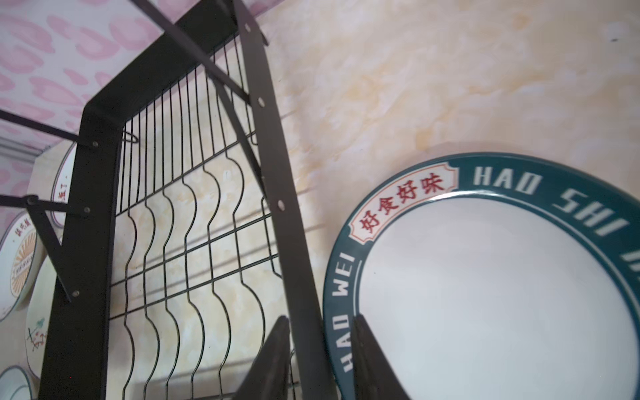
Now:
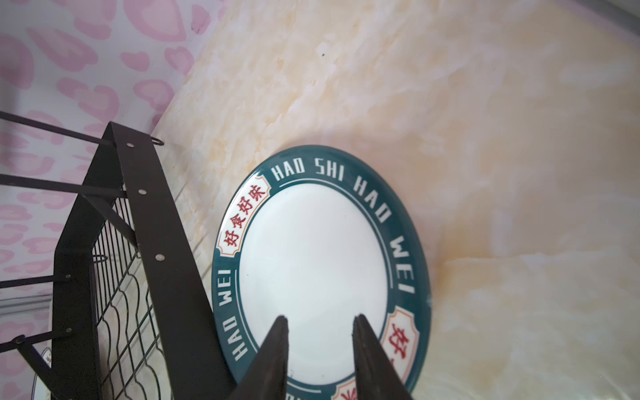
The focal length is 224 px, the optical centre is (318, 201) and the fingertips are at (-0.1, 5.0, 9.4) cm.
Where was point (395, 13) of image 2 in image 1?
out of view
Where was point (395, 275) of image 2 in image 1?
out of view
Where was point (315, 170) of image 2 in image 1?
[554, 202]
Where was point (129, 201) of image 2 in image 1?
[252, 110]
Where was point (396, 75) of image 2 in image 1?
out of view
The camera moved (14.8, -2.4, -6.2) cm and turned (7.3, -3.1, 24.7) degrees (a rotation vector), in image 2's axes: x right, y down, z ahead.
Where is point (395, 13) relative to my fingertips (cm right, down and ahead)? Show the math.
In image 1: out of view, so can't triangulate
Depth ~ 18.3 cm
Right of the camera ~ 6.3 cm
Down from the camera ~ -14.5 cm
Offset = (right, down, depth) - fingertips = (6.3, -14.5, 18.3) - (-0.1, 5.0, 9.4) = (6.4, -19.5, 8.9) cm
Between the fingers? no
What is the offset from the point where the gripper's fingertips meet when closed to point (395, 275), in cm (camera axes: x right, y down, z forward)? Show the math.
In image 1: out of view, so can't triangulate
Depth ~ 14.8 cm
Right of the camera ~ 5.1 cm
Down from the camera ~ 4.6 cm
Offset = (right, down, depth) - fingertips = (5.1, 4.6, 14.8) - (-0.1, 5.0, 9.4) = (5.2, -0.4, 5.4) cm
Between the fingers? no
